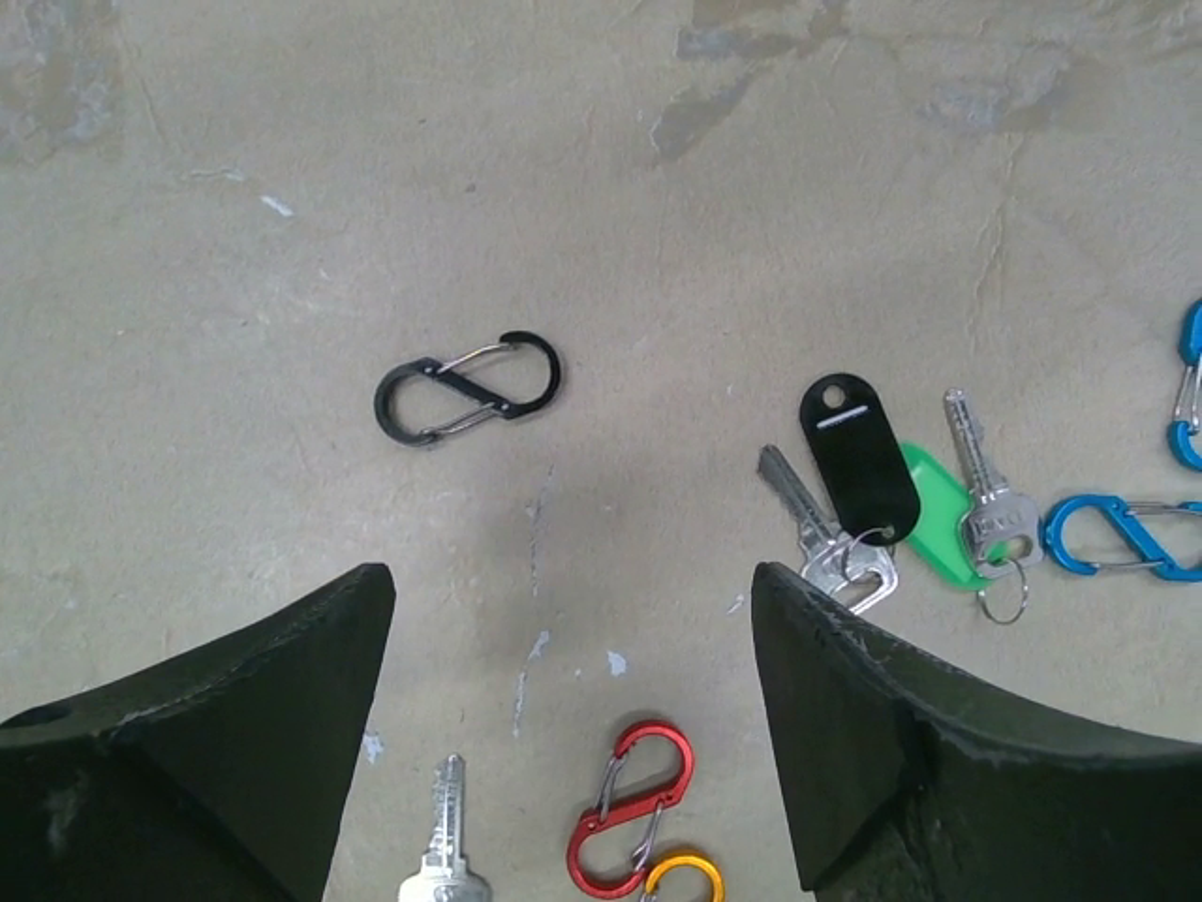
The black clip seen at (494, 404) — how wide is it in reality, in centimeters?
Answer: Approximately 1.9 cm.
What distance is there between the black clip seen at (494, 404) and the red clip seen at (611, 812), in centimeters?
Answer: Approximately 11.6 cm.
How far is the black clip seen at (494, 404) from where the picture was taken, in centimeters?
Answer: It's 19.6 cm away.
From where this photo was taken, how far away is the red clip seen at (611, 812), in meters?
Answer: 0.199 m from the camera.
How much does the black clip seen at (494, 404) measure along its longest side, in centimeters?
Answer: About 5.1 cm.
